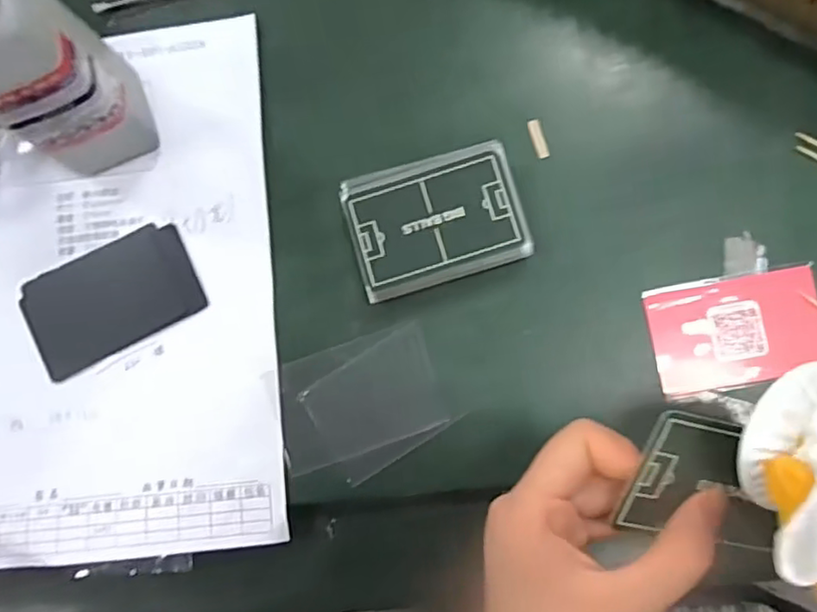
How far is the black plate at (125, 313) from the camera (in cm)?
35.1
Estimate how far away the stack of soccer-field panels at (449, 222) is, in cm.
33.3
